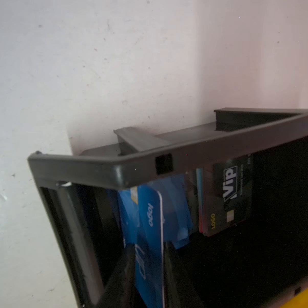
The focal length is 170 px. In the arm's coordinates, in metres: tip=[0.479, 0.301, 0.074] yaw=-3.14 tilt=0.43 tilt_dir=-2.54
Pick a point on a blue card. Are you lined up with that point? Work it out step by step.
Blue card: at (148, 210)
Where the gripper would land: (148, 252)
Error right in the picture ≈ 0.000 m
Error up in the picture ≈ 0.024 m
Picture right, in the arm's axes = (cos(yaw), sin(yaw)) = (cos(-3.14), sin(-3.14)) = (-1.000, -0.002)
Picture up, in the arm's axes = (-sin(yaw), cos(yaw)) = (0.002, -1.000)
Move = error right × picture right + error up × picture up = 0.000 × (-1.000, -0.002) + 0.024 × (0.002, -1.000) = (0.000, -0.024) m
Goal = tip + move = (0.479, 0.301) + (0.000, -0.024) = (0.479, 0.277) m
Length of the move = √(0.000² + (-0.024)²) = 0.024 m
Lined up (within 0.02 m)? 0.024 ≥ 0.02, so no
